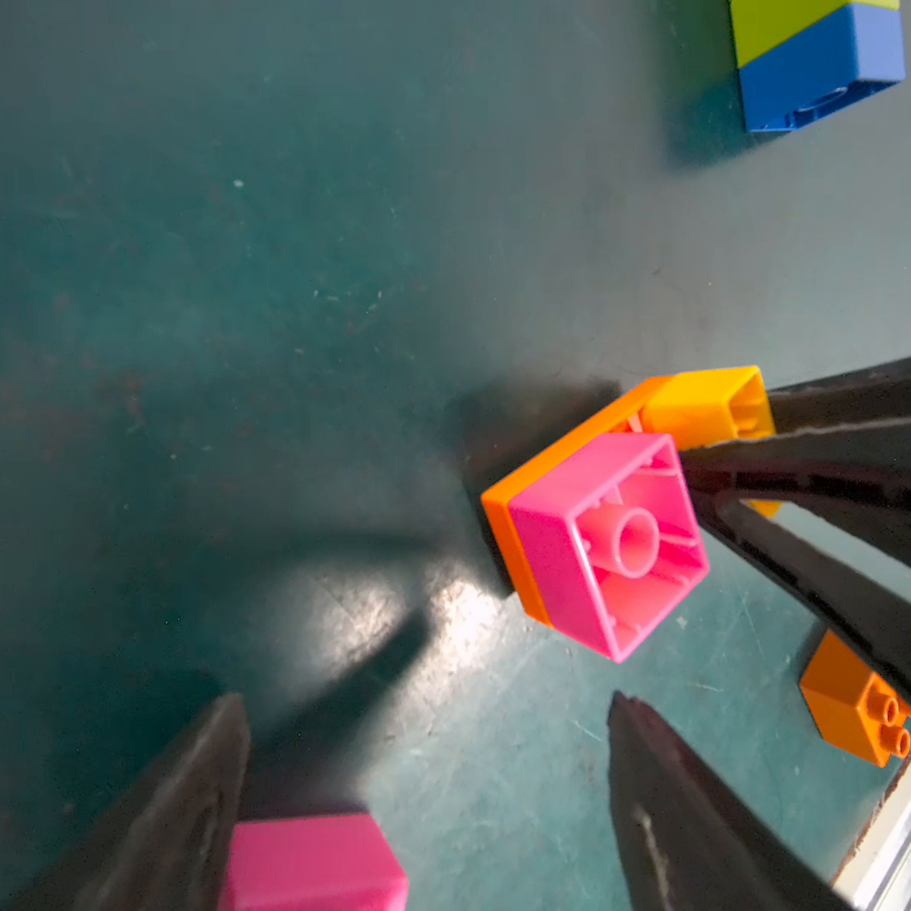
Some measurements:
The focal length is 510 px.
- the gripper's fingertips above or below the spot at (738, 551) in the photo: below
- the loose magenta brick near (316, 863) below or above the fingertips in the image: below
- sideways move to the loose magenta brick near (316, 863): 2 centimetres to the left
